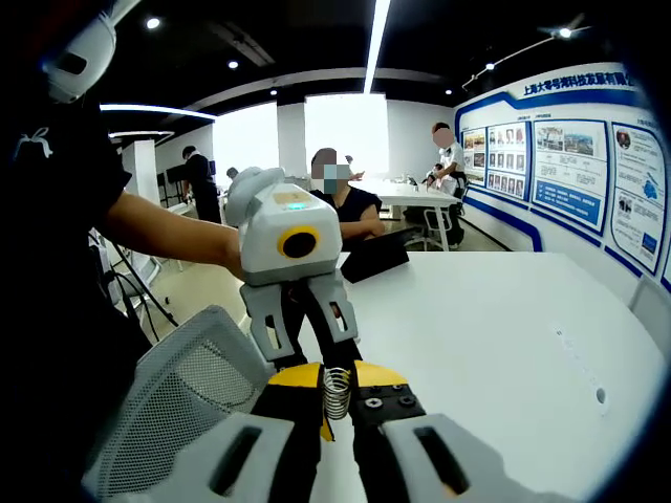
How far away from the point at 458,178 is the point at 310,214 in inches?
107.40

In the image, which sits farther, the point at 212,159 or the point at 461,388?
the point at 212,159

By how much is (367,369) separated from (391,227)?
338.6 cm

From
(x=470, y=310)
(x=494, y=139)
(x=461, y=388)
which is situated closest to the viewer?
(x=461, y=388)

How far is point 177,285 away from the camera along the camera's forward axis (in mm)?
2102

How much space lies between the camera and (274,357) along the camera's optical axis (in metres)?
0.13

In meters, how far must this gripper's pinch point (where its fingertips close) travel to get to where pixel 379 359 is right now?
0.25

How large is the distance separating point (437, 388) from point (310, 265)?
279mm

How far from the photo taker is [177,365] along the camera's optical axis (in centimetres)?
18.5

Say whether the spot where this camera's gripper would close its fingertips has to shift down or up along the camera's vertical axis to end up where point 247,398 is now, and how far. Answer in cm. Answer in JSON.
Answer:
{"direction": "down", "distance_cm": 13.7}

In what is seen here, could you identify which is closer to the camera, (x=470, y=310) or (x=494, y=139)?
(x=470, y=310)

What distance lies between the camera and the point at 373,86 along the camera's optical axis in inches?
135.45

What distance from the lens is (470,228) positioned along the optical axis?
3507 mm

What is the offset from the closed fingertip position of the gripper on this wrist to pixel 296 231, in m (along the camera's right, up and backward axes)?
(-0.030, 0.079, -0.007)

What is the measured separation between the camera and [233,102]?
3.60 meters

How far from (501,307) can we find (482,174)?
363.6 cm

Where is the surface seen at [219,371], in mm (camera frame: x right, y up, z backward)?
(-157, -147, -232)

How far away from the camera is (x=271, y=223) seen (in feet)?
0.42

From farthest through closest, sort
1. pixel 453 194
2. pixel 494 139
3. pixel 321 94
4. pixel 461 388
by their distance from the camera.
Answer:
pixel 321 94
pixel 494 139
pixel 453 194
pixel 461 388

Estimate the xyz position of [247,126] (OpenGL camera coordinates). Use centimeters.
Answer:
(-204.8, 298.5, -400.2)

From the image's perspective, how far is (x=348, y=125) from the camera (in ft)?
12.76

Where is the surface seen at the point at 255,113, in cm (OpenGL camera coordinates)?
(-186.5, 323.5, -387.6)

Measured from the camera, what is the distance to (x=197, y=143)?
13.421 feet

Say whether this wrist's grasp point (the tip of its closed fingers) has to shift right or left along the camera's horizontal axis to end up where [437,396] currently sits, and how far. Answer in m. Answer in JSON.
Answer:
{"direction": "right", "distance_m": 0.141}

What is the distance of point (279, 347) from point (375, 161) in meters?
4.56

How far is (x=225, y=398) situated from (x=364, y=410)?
25.9cm

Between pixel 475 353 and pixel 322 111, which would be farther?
pixel 322 111
